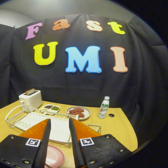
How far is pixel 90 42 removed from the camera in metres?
0.70

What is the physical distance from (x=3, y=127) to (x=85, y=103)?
2.500 feet

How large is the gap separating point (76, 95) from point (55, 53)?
544 mm

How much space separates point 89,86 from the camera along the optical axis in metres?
0.77

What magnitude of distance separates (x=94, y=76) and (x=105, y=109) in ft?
1.17

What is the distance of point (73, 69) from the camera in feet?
2.45

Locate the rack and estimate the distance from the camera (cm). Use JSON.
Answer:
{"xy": [29, 117], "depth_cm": 43.0}

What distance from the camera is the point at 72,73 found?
0.75m

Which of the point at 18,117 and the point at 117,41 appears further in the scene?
the point at 117,41

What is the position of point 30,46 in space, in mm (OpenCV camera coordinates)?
(-590, -541, 699)

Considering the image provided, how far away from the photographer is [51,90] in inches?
30.65

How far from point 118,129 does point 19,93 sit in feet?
3.77

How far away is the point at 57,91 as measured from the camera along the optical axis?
0.78 metres

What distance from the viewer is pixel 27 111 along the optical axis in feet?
1.54

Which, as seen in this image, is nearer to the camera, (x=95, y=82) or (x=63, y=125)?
(x=63, y=125)

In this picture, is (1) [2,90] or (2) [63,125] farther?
(1) [2,90]

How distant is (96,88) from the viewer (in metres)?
0.77

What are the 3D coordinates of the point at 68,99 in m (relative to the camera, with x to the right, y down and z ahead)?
(-0.155, 0.185, 0.789)
